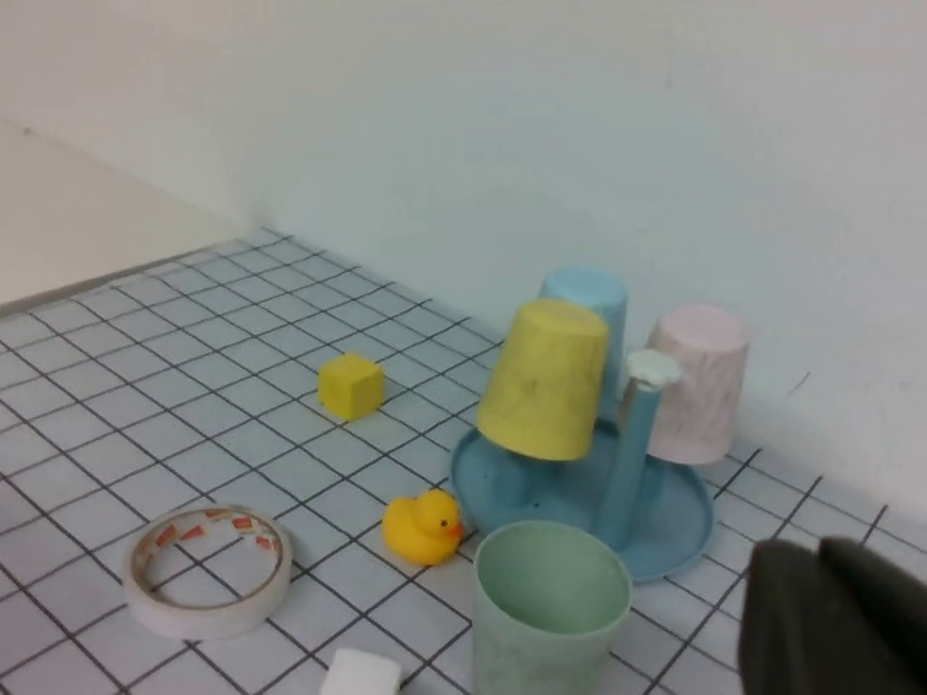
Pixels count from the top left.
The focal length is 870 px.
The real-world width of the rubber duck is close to 1.7 inches.
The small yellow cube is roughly 1.7 inches across.
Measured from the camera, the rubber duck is 19.4 inches away.
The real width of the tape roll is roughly 3.2 inches.
